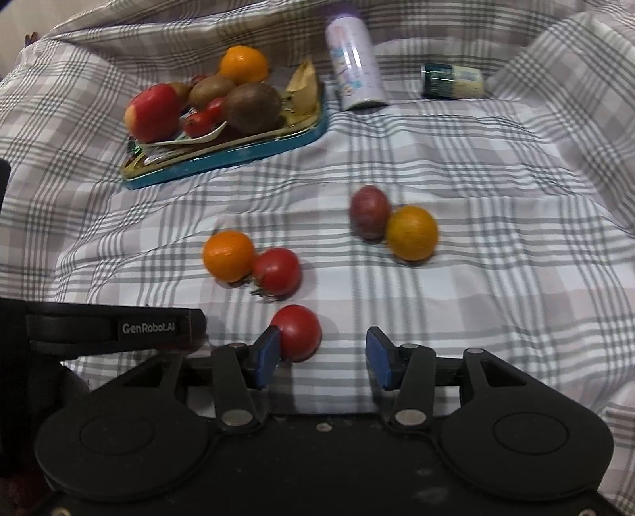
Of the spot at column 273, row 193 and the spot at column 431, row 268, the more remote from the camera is the spot at column 273, row 193.
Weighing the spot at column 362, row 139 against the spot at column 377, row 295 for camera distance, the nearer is the spot at column 377, row 295.
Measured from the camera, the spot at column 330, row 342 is 18.7 cm away.
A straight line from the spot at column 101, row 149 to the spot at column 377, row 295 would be 47.0 cm long.
